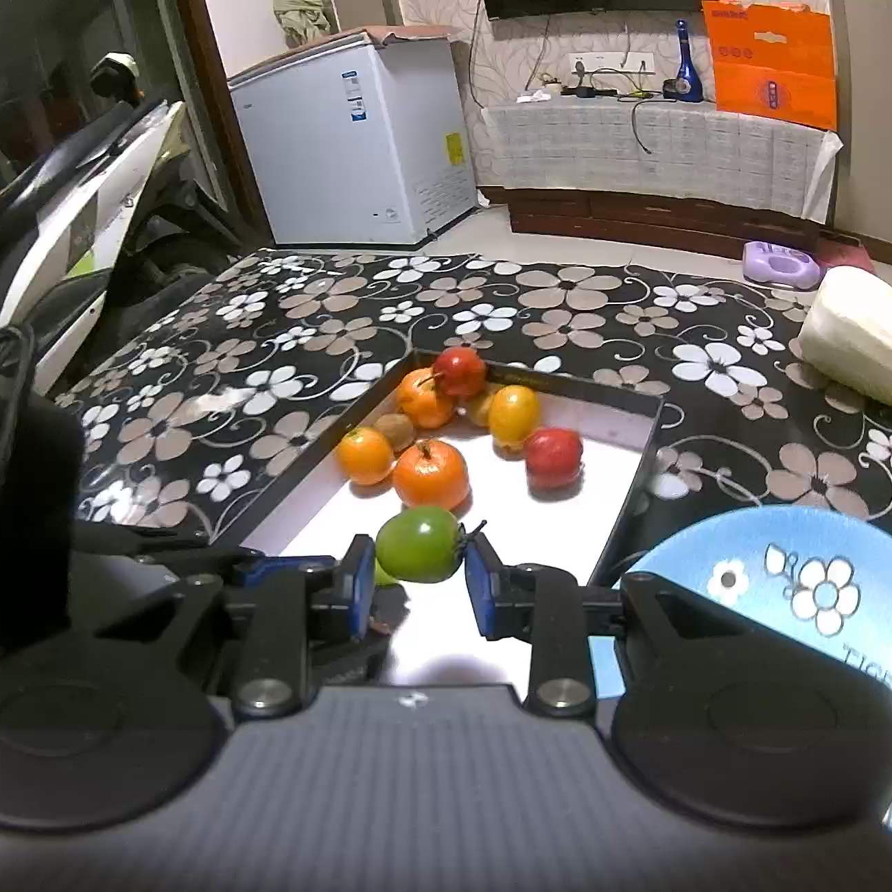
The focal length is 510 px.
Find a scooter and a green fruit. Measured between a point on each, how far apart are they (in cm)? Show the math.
Scooter: at (100, 237), depth ≈ 93.0 cm
Green fruit: at (420, 540), depth ≈ 13.8 cm
Difference across the image ≈ 83.9 cm
Depth difference = 93.0 - 13.8 = 79.2 cm
Straight-line distance = √(difference across the image² + depth difference²) = √(83.9² + 79.2²) = 115.4 cm
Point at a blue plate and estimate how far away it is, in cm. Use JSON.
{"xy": [828, 580], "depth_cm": 17.8}
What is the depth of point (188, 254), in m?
1.32
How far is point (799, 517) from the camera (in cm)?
19.0
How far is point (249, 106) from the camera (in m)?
1.80
